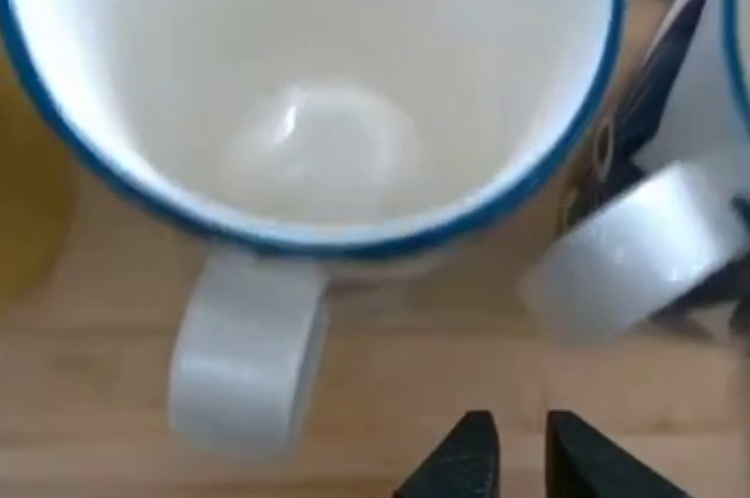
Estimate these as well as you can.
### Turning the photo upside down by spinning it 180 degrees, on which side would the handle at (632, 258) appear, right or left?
left

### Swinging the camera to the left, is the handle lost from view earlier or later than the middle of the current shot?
earlier

